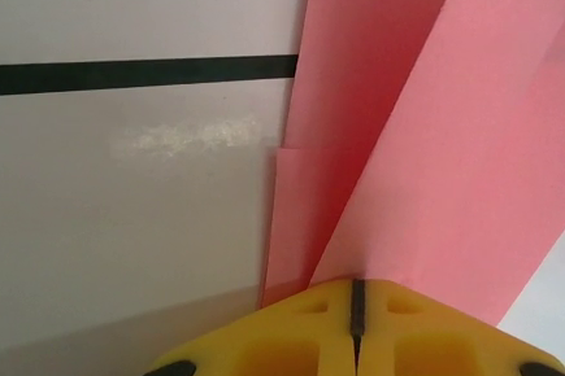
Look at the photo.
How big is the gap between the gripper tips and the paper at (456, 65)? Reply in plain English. Straight-line range from the fingertips to the paper at (456, 65): 4.9 centimetres.
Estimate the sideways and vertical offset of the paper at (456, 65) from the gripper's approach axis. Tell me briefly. Move 1.9 centimetres to the right and 3.8 centimetres up.
